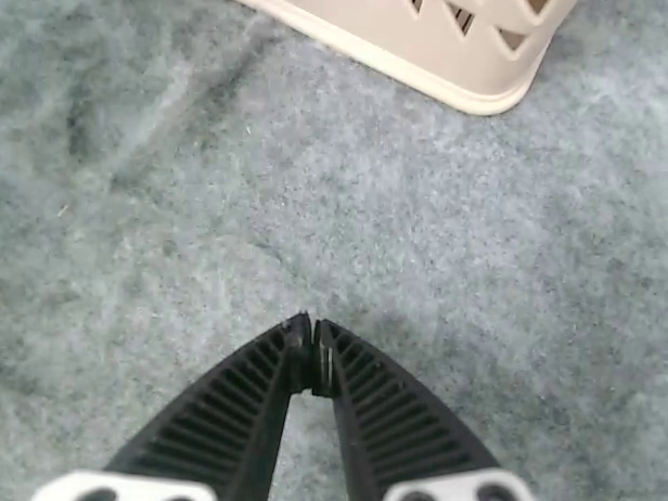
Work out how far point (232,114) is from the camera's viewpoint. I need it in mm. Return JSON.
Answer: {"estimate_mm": 166}
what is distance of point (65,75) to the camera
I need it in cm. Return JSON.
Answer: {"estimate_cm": 16.7}
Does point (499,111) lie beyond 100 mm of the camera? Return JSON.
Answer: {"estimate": true}
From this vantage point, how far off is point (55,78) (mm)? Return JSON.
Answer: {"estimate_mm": 167}
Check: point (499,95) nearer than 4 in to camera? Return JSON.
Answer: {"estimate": false}
